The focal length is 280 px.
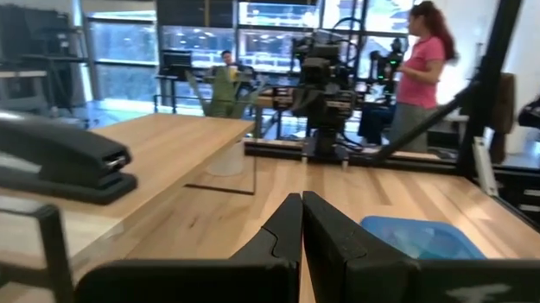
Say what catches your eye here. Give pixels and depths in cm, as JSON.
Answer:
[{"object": "table", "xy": [168, 140], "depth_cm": 36.4}]

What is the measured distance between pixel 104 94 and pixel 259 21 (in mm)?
2481

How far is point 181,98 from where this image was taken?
12.758 feet

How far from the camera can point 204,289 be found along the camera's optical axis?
1.41 inches

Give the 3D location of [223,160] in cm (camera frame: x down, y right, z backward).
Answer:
(1.9, -10.2, -61.8)

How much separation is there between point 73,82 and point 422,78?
378.7cm

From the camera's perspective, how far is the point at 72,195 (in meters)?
0.198

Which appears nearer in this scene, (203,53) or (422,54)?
(422,54)

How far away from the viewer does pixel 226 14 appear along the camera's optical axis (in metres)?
3.596

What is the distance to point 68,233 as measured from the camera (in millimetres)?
164

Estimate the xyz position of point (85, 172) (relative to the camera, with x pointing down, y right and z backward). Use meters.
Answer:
(0.015, -0.132, -0.201)

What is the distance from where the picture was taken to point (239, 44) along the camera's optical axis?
143.67 inches

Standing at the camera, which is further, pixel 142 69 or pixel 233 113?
pixel 142 69

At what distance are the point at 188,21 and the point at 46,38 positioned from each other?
5.327ft

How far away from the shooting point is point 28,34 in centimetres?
315.1

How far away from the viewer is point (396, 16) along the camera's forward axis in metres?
3.532

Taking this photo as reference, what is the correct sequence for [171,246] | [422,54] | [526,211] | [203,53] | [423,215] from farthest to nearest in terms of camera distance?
1. [203,53]
2. [422,54]
3. [526,211]
4. [423,215]
5. [171,246]

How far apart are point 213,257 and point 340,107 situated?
1.299 ft
